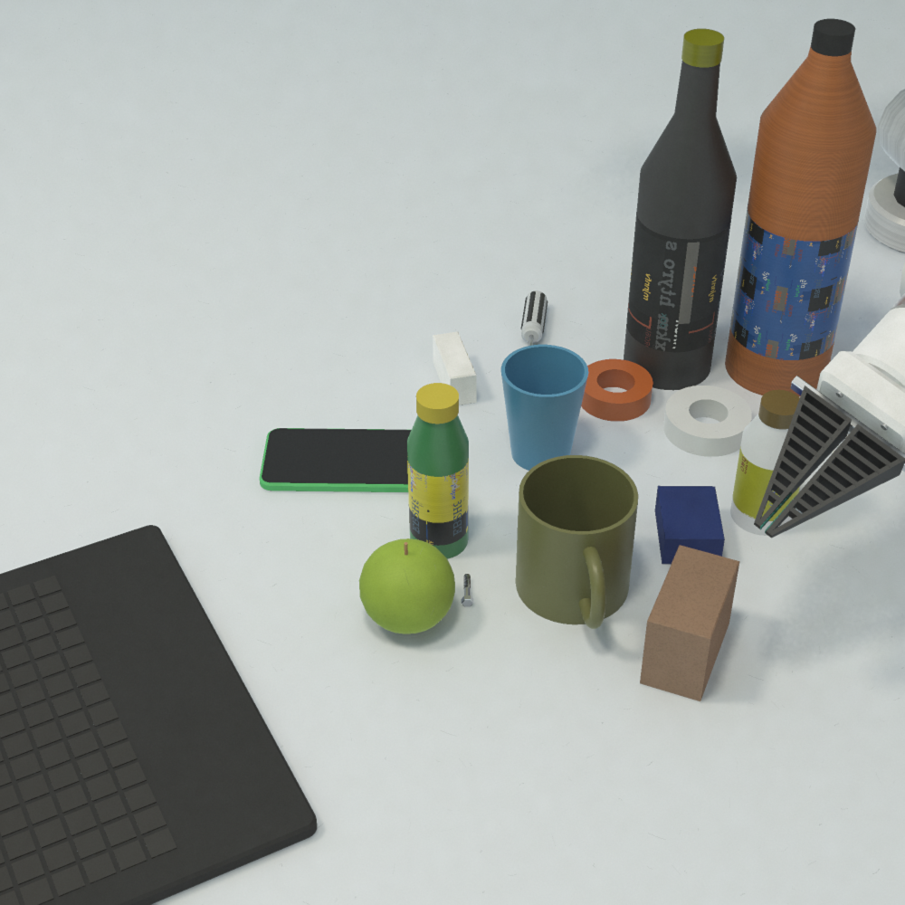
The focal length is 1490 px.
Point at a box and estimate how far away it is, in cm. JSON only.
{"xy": [689, 623], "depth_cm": 97.5}
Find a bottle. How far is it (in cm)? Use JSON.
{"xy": [682, 229], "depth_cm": 116.7}
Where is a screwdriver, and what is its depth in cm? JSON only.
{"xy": [534, 317], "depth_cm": 131.8}
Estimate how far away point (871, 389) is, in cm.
91.9
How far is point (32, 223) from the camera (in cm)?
147.6
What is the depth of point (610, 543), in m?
1.016
